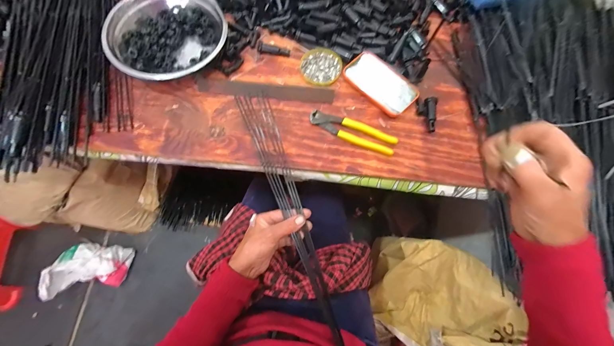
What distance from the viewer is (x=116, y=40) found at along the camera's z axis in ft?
1.669

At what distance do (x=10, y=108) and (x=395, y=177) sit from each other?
68.6 cm

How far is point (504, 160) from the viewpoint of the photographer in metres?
0.246

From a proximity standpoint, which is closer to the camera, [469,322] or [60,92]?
[60,92]

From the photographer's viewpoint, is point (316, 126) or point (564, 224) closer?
point (564, 224)

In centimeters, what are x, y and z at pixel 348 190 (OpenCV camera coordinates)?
(19.5, 8.2, 122.0)

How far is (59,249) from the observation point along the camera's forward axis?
3.689 feet

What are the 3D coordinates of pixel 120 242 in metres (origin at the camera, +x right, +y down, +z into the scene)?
(-0.816, 0.303, 1.133)

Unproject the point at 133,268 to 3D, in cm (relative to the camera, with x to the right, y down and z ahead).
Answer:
(-75.2, 41.1, 111.8)

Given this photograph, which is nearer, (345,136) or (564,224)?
(564,224)

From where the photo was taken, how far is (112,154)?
1.647 feet

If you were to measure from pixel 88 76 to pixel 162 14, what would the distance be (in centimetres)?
19.3

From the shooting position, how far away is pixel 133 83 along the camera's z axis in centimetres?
52.0

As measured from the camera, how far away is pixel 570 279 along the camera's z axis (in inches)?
9.53

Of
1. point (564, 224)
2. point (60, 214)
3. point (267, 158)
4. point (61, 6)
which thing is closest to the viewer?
point (564, 224)

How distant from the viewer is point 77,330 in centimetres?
107.0

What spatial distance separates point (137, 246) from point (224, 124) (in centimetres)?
96.5

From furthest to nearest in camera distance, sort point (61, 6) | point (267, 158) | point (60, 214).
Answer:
point (60, 214)
point (61, 6)
point (267, 158)

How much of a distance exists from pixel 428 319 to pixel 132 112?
0.838 meters

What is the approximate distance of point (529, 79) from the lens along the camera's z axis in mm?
485

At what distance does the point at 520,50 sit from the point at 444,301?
57.7cm

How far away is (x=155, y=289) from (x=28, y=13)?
1.044m

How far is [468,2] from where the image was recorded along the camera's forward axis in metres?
0.571
